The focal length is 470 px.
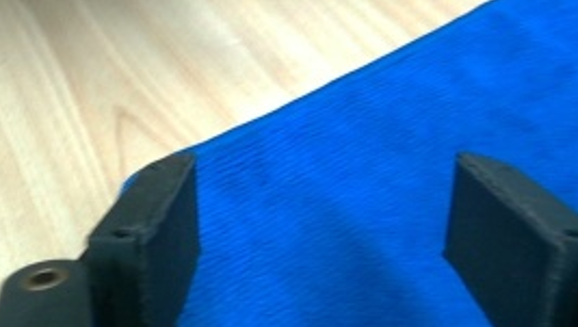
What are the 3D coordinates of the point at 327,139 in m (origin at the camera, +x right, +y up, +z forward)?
(0.014, 0.008, 0.164)

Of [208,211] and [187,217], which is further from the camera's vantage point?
[208,211]

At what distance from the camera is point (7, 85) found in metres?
0.18

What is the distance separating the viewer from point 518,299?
7.8 cm

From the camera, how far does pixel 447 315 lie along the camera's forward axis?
133 mm

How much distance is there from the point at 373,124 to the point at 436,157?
0.079ft

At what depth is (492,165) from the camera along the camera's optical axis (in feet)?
0.31

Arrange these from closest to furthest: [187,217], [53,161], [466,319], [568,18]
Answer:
1. [187,217]
2. [466,319]
3. [53,161]
4. [568,18]

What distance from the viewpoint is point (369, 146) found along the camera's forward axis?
0.530 ft

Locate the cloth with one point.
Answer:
[479,144]

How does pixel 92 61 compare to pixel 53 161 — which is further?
pixel 92 61

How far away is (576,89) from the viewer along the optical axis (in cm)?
16.8

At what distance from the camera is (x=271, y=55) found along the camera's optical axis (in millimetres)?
186

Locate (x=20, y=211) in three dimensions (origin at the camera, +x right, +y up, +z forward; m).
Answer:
(-0.090, -0.016, 0.157)

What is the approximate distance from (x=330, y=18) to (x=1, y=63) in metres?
0.14

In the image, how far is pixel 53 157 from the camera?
167 mm

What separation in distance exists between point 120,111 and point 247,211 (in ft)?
0.21

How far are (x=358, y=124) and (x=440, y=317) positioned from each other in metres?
0.07
